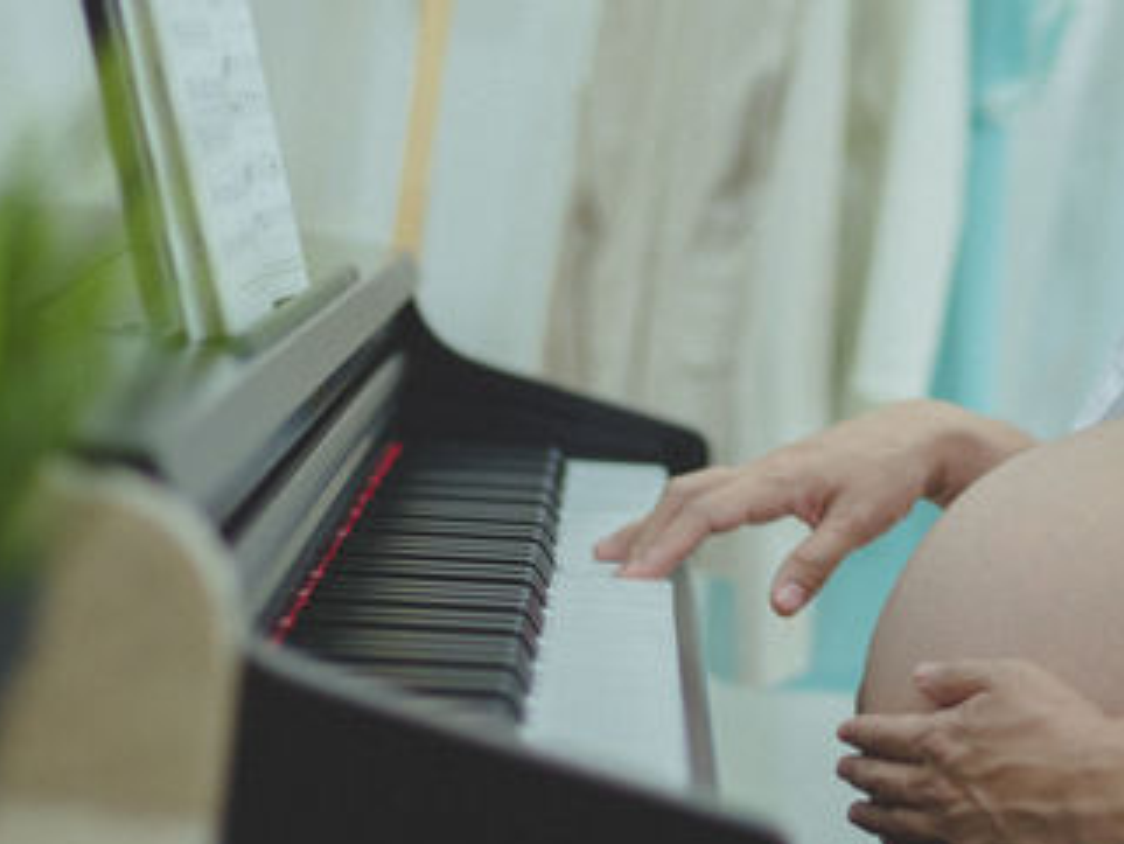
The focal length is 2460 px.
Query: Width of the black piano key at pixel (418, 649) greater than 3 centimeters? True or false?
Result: False.
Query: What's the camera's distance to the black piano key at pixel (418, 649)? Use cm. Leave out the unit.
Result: 93.1
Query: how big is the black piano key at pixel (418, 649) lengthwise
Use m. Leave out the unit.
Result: 0.092
